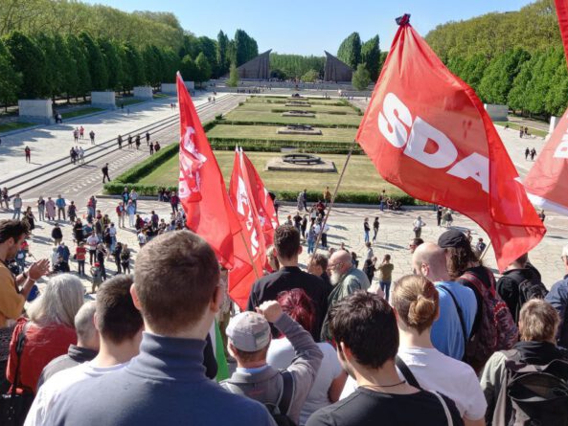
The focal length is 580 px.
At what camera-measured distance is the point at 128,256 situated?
1590 centimetres

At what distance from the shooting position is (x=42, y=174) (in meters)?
31.6

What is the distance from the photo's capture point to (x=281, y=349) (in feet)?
11.3

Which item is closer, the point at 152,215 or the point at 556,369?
the point at 556,369

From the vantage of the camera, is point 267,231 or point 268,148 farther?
point 268,148

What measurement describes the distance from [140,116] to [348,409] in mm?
63568

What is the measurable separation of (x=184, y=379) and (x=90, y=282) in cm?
1496

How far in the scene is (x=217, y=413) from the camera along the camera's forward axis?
1716 millimetres

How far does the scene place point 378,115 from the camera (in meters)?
6.34

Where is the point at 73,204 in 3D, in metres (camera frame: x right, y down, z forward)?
(-8.10, -0.33, 22.24)

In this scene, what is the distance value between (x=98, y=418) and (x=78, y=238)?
55.7ft

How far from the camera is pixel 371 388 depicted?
2.44 m

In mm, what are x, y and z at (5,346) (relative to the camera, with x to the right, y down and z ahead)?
(-2264, 1081, 4708)

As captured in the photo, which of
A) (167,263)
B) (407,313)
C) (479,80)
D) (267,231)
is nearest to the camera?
(167,263)

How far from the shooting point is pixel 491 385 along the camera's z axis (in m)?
3.77

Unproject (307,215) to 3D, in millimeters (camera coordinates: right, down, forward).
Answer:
(1031, 123, 24755)

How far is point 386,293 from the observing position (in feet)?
46.1

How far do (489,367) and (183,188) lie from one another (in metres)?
4.05

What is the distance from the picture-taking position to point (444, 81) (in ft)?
19.2

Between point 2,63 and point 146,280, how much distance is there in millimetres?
55053

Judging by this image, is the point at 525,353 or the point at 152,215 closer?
the point at 525,353

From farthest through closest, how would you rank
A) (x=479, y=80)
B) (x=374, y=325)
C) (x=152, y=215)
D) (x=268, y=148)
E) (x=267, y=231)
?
(x=479, y=80), (x=268, y=148), (x=152, y=215), (x=267, y=231), (x=374, y=325)

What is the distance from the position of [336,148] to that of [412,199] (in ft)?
50.6
